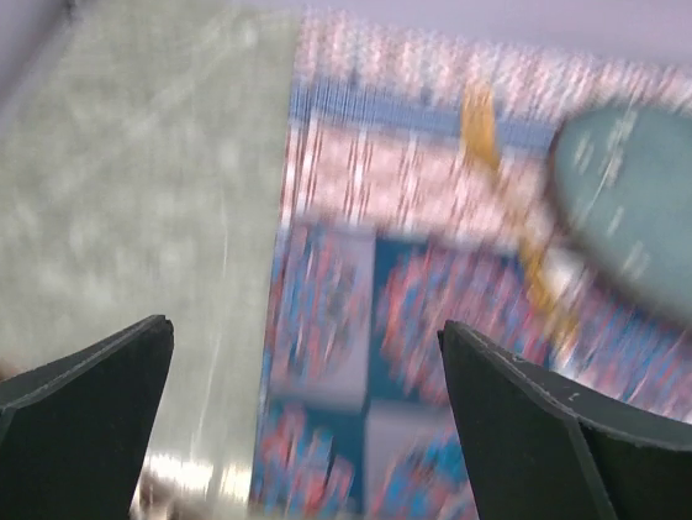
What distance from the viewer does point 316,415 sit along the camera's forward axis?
26.0cm

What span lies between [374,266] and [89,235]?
0.181 m

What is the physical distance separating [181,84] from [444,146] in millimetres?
210

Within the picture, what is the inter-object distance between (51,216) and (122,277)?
66 mm

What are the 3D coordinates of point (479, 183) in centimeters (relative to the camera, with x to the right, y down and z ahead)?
(9.9, -5.7, 36.7)

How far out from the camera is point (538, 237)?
1.144 ft

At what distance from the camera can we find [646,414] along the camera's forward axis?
8.2 centimetres

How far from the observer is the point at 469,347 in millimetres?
126

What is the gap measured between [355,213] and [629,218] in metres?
0.203

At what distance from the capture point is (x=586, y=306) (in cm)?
32.4

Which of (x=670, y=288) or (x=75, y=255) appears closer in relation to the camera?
(x=75, y=255)

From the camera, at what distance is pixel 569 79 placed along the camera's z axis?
1.470ft

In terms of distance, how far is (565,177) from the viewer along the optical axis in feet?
1.176

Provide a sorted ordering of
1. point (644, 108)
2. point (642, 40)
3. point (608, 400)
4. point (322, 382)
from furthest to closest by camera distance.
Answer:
1. point (642, 40)
2. point (644, 108)
3. point (322, 382)
4. point (608, 400)

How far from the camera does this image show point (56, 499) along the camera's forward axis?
83 mm

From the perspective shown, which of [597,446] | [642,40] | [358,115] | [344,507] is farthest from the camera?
[642,40]

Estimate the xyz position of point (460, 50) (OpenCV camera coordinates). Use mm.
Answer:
(104, -191, 448)

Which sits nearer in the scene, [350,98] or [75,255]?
[75,255]

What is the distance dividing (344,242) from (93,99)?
218mm

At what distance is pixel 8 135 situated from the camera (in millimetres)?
324

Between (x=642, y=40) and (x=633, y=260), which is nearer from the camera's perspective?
(x=633, y=260)

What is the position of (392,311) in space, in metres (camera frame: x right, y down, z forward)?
(0.029, 0.032, 0.300)

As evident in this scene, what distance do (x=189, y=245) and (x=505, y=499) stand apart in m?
0.250
